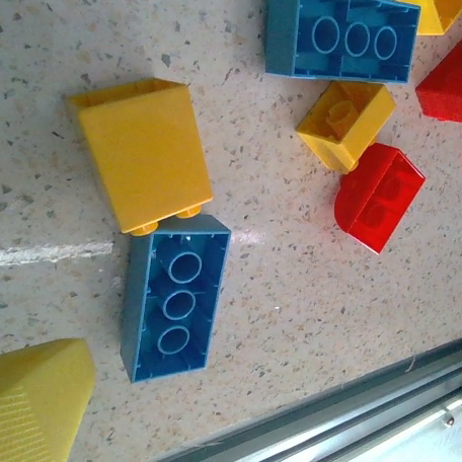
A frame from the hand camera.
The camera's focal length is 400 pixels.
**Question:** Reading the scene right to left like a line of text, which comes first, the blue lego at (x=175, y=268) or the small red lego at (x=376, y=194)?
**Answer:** the small red lego

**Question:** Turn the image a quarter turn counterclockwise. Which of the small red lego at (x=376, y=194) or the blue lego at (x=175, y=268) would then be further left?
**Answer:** the small red lego

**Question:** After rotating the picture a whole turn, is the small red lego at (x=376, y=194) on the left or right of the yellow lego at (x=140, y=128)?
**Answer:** right

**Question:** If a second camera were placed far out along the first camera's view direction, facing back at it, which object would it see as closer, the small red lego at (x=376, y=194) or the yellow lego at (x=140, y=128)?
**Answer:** the small red lego

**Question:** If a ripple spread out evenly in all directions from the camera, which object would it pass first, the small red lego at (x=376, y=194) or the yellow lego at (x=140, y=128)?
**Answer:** the yellow lego

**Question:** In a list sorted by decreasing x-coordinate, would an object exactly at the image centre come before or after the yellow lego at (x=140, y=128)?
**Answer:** before

